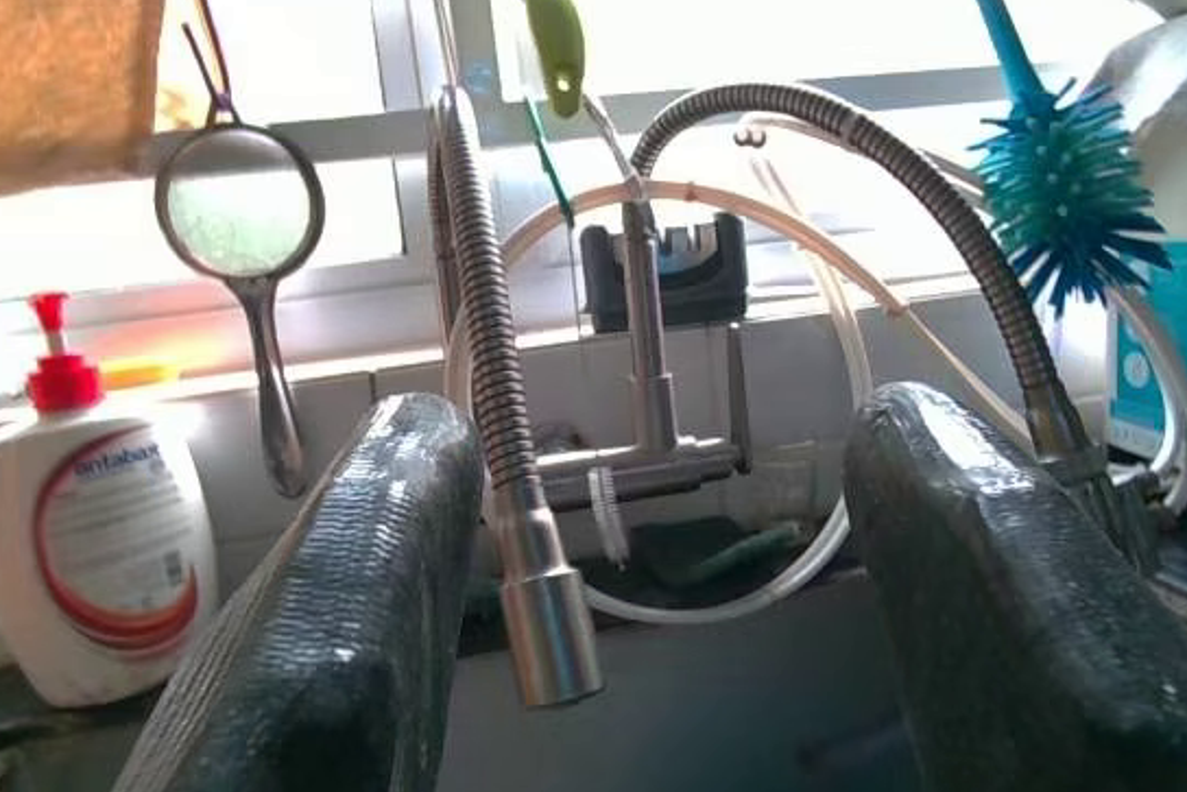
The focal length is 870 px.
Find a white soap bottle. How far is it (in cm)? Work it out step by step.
Location: (97, 564)
Edges: (59, 294), (117, 700)
Span in the image = √((117 − 59)² + (700 − 294)²) = 410 px
Actual span ≈ 18.7 cm
Distance = focal length × actual span ÷ span in the image = 870 × 18.7 ÷ 410 = 39.7 cm
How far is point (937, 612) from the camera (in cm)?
7.6
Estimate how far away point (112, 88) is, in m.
0.42
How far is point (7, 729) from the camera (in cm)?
37.9
